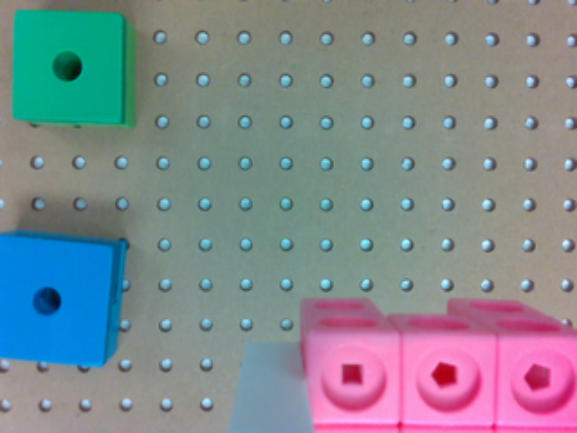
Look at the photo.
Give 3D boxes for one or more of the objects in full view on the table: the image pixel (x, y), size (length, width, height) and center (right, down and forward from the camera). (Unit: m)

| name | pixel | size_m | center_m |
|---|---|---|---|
| green cube | [78, 69] | [0.062, 0.061, 0.031] | [-0.121, -0.083, 0.324] |

